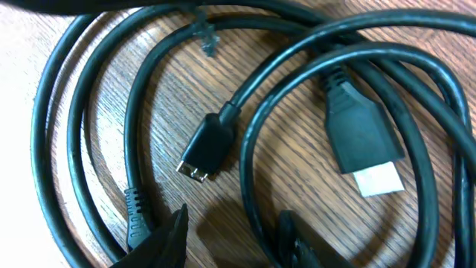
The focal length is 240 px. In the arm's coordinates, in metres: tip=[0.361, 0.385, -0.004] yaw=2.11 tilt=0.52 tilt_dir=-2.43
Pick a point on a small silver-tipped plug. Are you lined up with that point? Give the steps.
Small silver-tipped plug: pixel (203, 152)
Spot straight below the gripper: (236, 217)
Error right in the image ~ -0.012 m
Error up in the image ~ 0.028 m
Image right, in the arm's axes = (cos(yaw), sin(yaw)) = (cos(2.11), sin(2.11)) = (-0.513, 0.858)
Image up, in the arm's axes = (-sin(yaw), cos(yaw)) = (-0.858, -0.513)
Move = error right * image right + error up * image up = -0.012 * (-0.513, 0.858) + 0.028 * (-0.858, -0.513) = (-0.018, -0.025) m
Target = tip + move = (0.361, 0.385) + (-0.018, -0.025) = (0.343, 0.360) m
Distance to move = sqrt((-0.018)**2 + (-0.025)**2) = 0.031 m
Lined up (within 0.02 m)? 0.031 >= 0.02, so no
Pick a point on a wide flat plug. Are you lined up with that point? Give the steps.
Wide flat plug: pixel (364, 142)
Spot straight below the gripper: (236, 217)
Error right in the image ~ 0.047 m
Error up in the image ~ 0.031 m
Image right, in the arm's axes = (cos(yaw), sin(yaw)) = (cos(2.11), sin(2.11)) = (-0.513, 0.858)
Image up, in the arm's axes = (-sin(yaw), cos(yaw)) = (-0.858, -0.513)
Move = error right * image right + error up * image up = 0.047 * (-0.513, 0.858) + 0.031 * (-0.858, -0.513) = (-0.051, 0.024) m
Target = tip + move = (0.361, 0.385) + (-0.051, 0.024) = (0.310, 0.409) m
Distance to move = sqrt((-0.051)**2 + 0.024**2) = 0.056 m
Lined up (within 0.02 m)? 0.056 >= 0.02, so no
